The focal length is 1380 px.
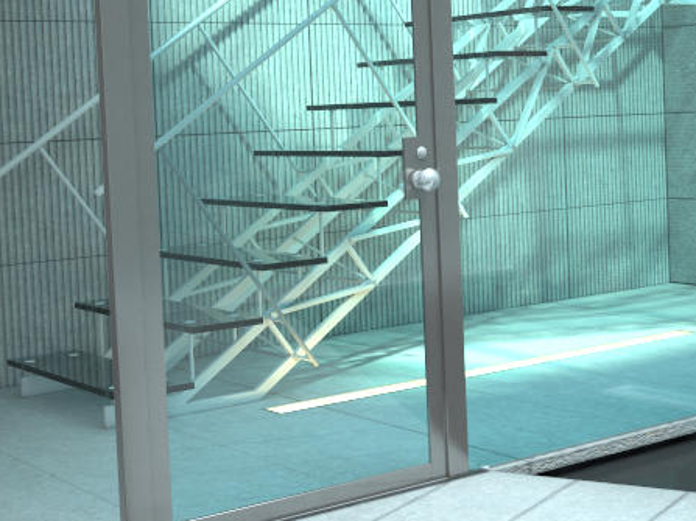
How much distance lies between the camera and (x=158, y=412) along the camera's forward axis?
9.31ft

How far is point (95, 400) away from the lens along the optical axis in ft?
14.5

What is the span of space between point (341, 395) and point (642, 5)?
4.33 feet

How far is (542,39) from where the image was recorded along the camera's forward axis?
335 centimetres

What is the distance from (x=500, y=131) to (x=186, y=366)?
3.17ft

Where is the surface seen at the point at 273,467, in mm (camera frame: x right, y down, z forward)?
(-156, 439, 3001)

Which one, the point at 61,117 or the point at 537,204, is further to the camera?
the point at 61,117

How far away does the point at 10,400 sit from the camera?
177 inches

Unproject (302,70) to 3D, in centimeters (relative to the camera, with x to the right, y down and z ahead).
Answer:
(-10, -41, 297)

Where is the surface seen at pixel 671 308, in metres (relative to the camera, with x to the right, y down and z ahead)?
(0.87, 0.13, 3.66)

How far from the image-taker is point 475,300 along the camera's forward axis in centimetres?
328

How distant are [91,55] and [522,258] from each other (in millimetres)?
2070

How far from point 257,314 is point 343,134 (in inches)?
17.3

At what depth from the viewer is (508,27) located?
10.8ft

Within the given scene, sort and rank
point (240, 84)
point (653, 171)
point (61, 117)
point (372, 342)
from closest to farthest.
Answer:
point (240, 84)
point (372, 342)
point (653, 171)
point (61, 117)

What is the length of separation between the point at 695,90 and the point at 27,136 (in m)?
2.25

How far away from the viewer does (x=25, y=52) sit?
467cm

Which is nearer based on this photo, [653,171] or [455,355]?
[455,355]

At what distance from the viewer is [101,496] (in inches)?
130

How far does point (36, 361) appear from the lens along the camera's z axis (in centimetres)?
454

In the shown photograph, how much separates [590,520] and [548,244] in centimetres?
78

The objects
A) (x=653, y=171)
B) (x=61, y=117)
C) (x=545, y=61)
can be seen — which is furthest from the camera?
(x=61, y=117)

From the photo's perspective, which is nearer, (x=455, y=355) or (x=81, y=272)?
(x=455, y=355)
